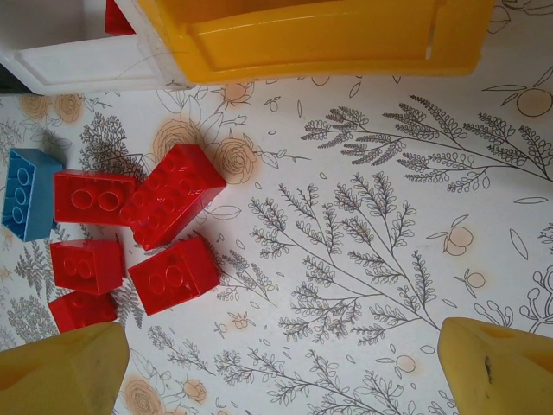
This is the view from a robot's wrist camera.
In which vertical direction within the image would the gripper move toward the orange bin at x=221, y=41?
Up.
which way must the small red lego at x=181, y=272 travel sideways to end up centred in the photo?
Right.
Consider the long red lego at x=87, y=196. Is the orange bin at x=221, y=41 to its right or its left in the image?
Right.
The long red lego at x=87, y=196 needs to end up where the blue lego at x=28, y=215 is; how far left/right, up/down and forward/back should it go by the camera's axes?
2.4 in to the left, then 0.5 in down, then 1.1 in forward.
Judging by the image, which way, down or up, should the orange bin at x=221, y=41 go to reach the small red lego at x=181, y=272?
Down.
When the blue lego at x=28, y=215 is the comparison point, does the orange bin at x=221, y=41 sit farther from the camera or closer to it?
Closer.
